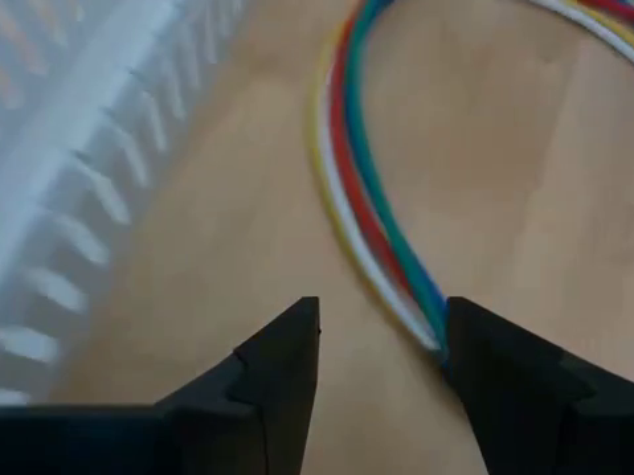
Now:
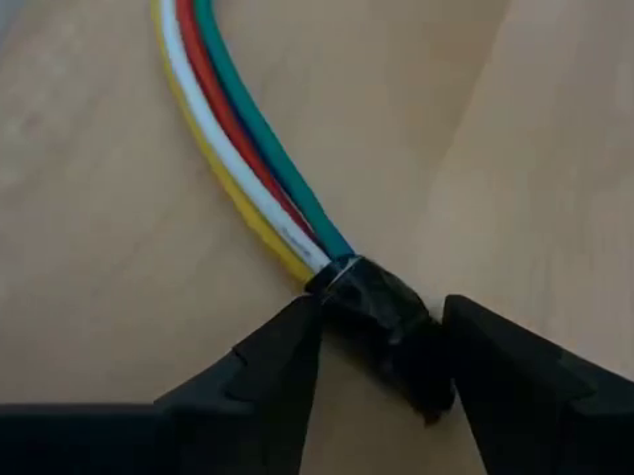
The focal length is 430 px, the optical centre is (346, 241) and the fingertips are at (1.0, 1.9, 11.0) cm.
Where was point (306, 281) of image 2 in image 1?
[429, 349]
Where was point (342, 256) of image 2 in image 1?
[439, 316]
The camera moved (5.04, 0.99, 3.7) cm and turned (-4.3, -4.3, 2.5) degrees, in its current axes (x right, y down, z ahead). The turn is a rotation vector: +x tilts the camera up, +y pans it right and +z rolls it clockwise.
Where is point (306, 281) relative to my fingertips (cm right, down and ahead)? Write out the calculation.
Match in image 1: (429, 349)
Lens distortion: small
With the camera's turn undone = (429, 349) rotated by (4.3, 4.3, -2.5) degrees = (465, 312)
Shift in x = 465 - 306 = 159 px
Pixels from centre = 465 - 346 = 119 px
Depth = (focal length * move right - pixels from centre * move ahead) / shift = (430 * 5.04 - 119 * 3.7) / 159 = (2167.2 - 440.3) / 159 = 1726.9 / 159 = 10.9 cm
Right of the camera = (x - centre x) * depth / focal length = (306 - 346) * 10.9 / 430 = -1.0 cm
Down from the camera = (y - centre y) * depth / focal length = (281 - 241) * 10.9 / 430 = 1.0 cm
From the fingertips = (right, down, depth) - fingertips = (-1.0, 1.0, 10.9) - (1.0, 1.9, 11.0) = (-2.0, -0.9, -0.1) cm
Between the fingers? maybe
